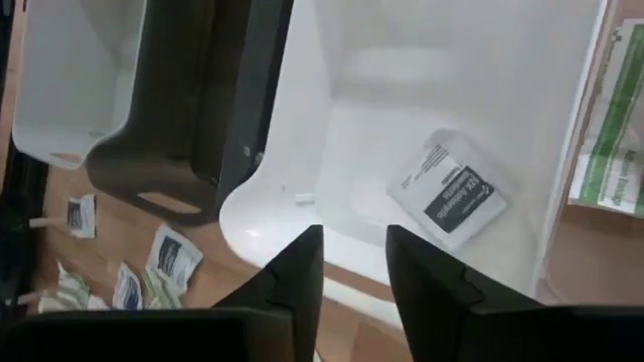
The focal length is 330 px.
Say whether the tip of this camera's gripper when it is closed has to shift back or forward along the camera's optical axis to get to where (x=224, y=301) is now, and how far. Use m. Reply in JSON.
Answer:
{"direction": "back", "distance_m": 0.049}

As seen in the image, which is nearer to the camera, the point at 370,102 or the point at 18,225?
the point at 370,102

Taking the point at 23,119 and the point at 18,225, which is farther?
the point at 18,225

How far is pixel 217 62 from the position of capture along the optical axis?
0.926ft

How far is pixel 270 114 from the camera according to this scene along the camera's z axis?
0.183 m

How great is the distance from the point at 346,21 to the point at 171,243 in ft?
0.787

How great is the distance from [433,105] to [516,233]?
8.4cm

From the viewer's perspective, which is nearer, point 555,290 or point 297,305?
point 297,305

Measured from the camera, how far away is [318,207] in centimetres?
22.6

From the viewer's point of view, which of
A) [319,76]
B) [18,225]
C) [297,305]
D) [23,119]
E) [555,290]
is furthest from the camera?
[18,225]

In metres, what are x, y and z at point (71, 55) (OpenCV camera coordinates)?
(-0.250, -0.123, 0.315)

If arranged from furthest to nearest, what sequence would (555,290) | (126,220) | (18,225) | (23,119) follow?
(18,225)
(126,220)
(23,119)
(555,290)

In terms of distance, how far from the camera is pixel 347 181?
21.8 centimetres

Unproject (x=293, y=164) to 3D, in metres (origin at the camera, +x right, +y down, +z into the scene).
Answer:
(-0.022, -0.011, 0.206)

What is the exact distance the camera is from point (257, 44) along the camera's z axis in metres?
0.165

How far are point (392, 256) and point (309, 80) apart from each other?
140 millimetres

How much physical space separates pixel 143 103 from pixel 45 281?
33.4 cm

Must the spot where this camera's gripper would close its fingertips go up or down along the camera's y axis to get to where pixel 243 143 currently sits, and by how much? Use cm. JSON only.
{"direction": "up", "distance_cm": 3.9}

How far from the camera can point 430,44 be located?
0.193m

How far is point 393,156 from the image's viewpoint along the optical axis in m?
0.203

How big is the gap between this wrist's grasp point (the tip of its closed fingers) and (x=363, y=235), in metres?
0.103

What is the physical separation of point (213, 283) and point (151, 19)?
0.214 meters

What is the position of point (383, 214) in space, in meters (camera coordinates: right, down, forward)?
(0.034, 0.020, 0.205)

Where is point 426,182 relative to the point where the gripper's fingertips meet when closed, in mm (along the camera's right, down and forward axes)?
(47, -19, 84)

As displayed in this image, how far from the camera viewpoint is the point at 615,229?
15.3cm

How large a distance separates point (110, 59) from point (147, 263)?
8.62 inches

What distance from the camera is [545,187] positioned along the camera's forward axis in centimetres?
16.5
